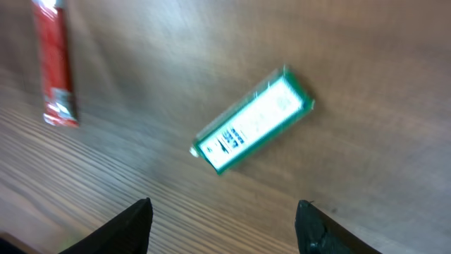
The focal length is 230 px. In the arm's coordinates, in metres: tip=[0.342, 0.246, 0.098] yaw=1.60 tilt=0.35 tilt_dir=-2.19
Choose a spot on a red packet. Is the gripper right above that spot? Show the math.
Red packet: at (60, 116)
Going straight down, the gripper lands at: (253, 151)
Gap right in the picture ≈ -0.218 m
Gap up in the picture ≈ 0.011 m
Picture right, in the arm's axes = (cos(yaw), sin(yaw)) = (cos(1.60), sin(1.60)) = (-0.029, 1.000)
Picture up, in the arm's axes = (-sin(yaw), cos(yaw)) = (-1.000, -0.029)
Move = gap right × picture right + gap up × picture up = -0.218 × (-0.029, 1.000) + 0.011 × (-1.000, -0.029) = (-0.005, -0.218) m
Target = tip + move = (0.342, 0.246) + (-0.005, -0.218) = (0.337, 0.028) m
Length of the move = √((-0.005)² + (-0.218)²) = 0.218 m
Lined up (within 0.02 m)? 0.218 ≥ 0.02, so no
